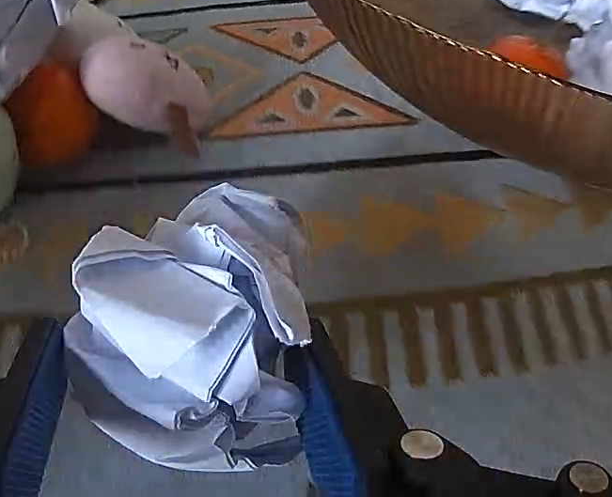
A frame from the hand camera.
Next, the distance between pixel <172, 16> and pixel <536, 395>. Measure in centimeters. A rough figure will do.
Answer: Straight line: 24 cm.
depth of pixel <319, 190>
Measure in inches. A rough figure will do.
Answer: Somewhere near 8 in.
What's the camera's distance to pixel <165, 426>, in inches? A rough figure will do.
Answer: 4 in.
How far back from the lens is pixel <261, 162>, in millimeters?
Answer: About 207 mm.
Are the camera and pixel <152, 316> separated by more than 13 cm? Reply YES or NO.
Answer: NO
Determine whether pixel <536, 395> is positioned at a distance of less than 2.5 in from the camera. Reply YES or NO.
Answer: NO
